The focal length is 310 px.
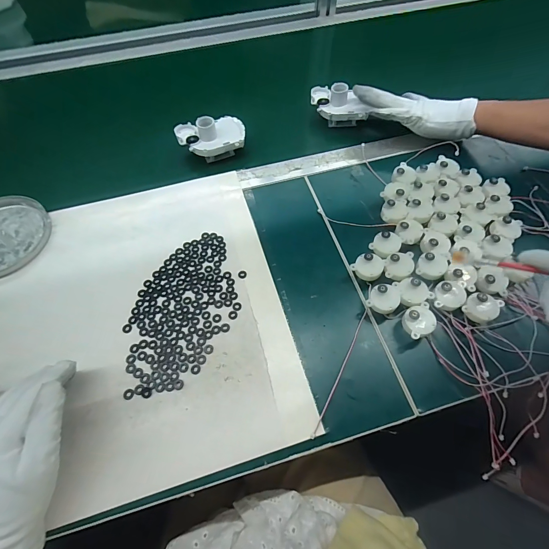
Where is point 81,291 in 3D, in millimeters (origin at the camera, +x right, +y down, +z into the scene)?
(-235, 21, 374)

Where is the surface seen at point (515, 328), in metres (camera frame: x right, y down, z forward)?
(0.277, 0.062, 0.352)

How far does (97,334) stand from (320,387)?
258mm

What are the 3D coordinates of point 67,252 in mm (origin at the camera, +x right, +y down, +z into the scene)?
(-269, -29, 400)

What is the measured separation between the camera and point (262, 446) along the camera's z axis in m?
0.30

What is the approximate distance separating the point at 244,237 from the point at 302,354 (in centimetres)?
17.5

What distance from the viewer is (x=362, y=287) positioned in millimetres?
376

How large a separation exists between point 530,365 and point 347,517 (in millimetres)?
255

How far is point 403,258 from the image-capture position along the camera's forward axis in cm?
36.4

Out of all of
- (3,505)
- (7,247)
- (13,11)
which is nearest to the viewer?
(3,505)

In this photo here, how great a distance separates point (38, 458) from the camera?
244 mm

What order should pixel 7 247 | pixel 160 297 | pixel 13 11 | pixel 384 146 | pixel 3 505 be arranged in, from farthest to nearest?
1. pixel 13 11
2. pixel 384 146
3. pixel 7 247
4. pixel 160 297
5. pixel 3 505

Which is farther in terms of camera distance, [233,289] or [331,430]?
[233,289]

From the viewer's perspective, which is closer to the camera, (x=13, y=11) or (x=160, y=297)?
(x=160, y=297)

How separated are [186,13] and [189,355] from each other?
125.0cm

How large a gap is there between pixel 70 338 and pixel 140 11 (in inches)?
44.90

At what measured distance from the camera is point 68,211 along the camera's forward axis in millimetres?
439

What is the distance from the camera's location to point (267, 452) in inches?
11.57

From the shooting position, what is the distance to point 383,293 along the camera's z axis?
1.134 feet

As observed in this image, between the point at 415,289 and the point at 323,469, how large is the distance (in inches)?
10.70

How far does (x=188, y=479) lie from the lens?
0.28 metres

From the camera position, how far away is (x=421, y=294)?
13.51 inches

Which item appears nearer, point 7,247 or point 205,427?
point 205,427
